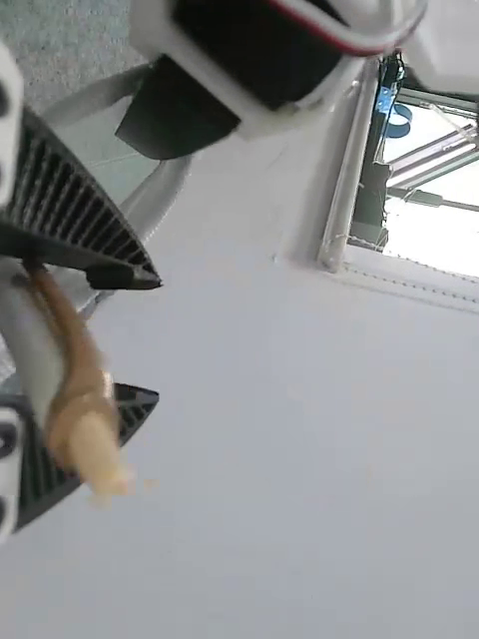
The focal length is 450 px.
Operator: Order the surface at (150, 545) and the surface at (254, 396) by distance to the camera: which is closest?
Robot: surface at (150, 545)
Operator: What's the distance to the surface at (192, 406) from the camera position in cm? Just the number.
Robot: 48.3
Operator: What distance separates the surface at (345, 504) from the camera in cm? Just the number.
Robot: 43.3
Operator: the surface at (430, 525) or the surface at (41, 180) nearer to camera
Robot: surface at (41, 180)
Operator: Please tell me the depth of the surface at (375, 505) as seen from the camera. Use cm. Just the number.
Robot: 43.4
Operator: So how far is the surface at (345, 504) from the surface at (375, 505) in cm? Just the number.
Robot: 2.9
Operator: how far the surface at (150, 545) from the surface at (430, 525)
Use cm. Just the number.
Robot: 26.1
